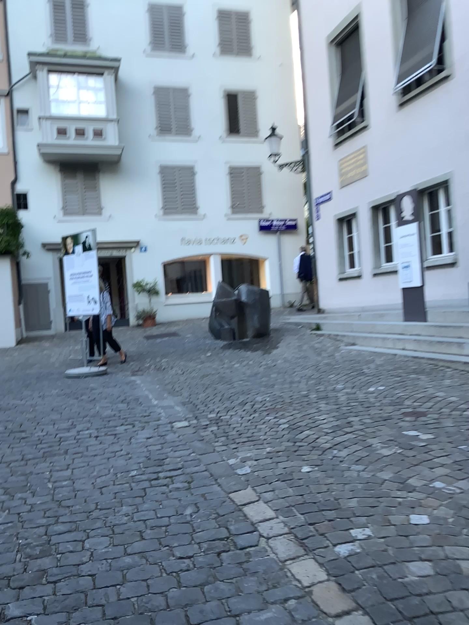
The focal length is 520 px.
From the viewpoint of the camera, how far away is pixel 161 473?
348 centimetres

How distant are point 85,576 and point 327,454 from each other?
185 cm

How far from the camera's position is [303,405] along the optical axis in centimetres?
491

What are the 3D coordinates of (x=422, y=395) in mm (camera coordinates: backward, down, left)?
(-4805, 832, -1751)

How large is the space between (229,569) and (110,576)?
529mm

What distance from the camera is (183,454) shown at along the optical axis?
3.84m

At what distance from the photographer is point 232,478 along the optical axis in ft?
10.9

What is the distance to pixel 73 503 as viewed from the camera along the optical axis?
10.1 ft

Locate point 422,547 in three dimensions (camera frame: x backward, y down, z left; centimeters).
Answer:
(-236, 110, -86)

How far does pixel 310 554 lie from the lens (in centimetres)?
238

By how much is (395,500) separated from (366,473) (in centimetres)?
39

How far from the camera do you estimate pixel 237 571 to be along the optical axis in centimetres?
229

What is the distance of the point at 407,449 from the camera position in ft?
11.6

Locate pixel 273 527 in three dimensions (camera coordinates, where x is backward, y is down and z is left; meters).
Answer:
(-2.65, 1.13, -0.20)

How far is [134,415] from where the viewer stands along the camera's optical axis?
16.4 feet
